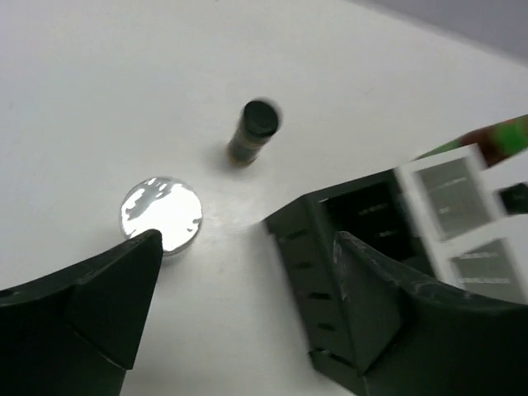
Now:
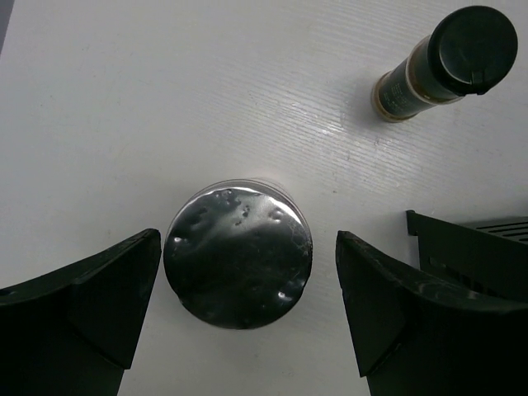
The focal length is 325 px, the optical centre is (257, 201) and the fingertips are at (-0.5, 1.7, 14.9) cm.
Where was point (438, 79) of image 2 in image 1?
[251, 134]
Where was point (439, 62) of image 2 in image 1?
[249, 126]
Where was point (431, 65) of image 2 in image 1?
[246, 128]
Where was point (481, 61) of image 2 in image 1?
[265, 123]
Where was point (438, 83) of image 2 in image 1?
[251, 135]
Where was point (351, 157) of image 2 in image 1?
[222, 191]
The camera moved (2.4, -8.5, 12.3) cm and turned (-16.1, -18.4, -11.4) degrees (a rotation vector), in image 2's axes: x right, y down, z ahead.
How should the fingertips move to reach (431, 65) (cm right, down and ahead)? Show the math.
Same point in image 1: (246, 128)
Lens distortion: too large to triangulate
Estimated depth ≈ 15.9 cm
Right of the camera = (x − centre x) × depth ÷ focal length = (431 − 257) × 15.9 ÷ 325 = 8.5 cm
Down from the camera = (y − centre y) × depth ÷ focal length = (65 − 201) × 15.9 ÷ 325 = -6.7 cm
From the fingertips = (right, down, depth) − fingertips = (8.5, -6.7, 15.9) − (-0.5, 1.7, 14.9) = (9.0, -8.4, 1.0) cm
Would closing now pinch that exact spot? no
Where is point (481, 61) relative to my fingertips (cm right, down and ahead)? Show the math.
Same point in image 1: (265, 123)
Lens distortion: too large to triangulate
Estimated depth ≈ 15.4 cm
Right of the camera ≈ 10.8 cm
Down from the camera ≈ -6.7 cm
From the fingertips = (right, down, depth) − fingertips = (10.8, -6.7, 15.4) − (-0.5, 1.7, 14.9) = (11.3, -8.4, 0.5) cm
Would closing now pinch that exact spot? no
